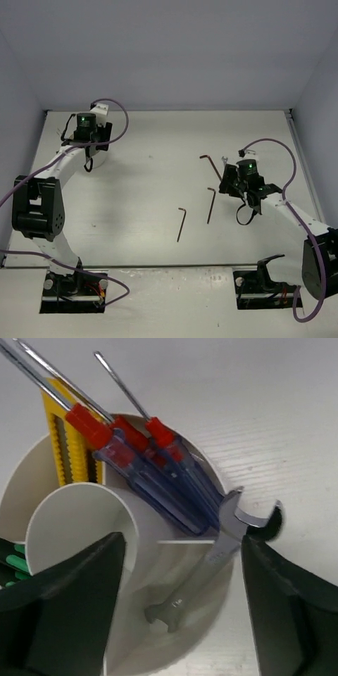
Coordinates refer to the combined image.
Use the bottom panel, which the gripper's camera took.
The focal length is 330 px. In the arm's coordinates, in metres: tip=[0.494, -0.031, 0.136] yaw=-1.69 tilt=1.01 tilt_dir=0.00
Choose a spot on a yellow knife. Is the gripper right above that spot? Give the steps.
Yellow knife: at (64, 439)
Going straight down, the gripper lands at: (195, 540)
Error right in the picture ≈ -0.067 m
Error up in the picture ≈ 0.053 m
Picture right, in the arm's axes = (cos(yaw), sin(yaw)) = (cos(-1.69), sin(-1.69)) = (-0.119, -0.993)
Picture up, in the arm's axes = (-sin(yaw), cos(yaw)) = (0.993, -0.119)
Move = error right * picture right + error up * picture up = -0.067 * (-0.119, -0.993) + 0.053 * (0.993, -0.119) = (0.061, 0.060) m
Target = tip + move = (0.494, -0.031) + (0.061, 0.060) = (0.555, 0.029) m
Length of the move = sqrt(0.061^2 + 0.060^2) = 0.086 m
Lined up (within 0.02 m)? 0.086 >= 0.02, so no
